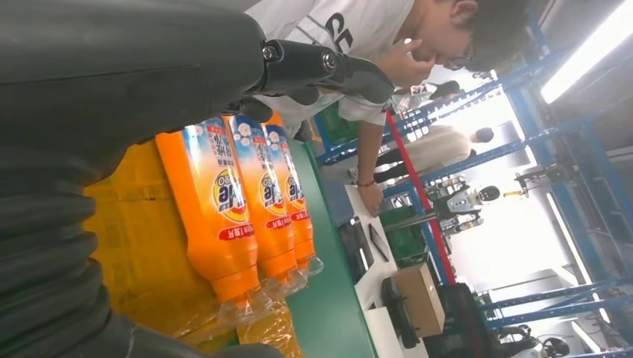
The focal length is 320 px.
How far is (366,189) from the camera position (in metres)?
1.119
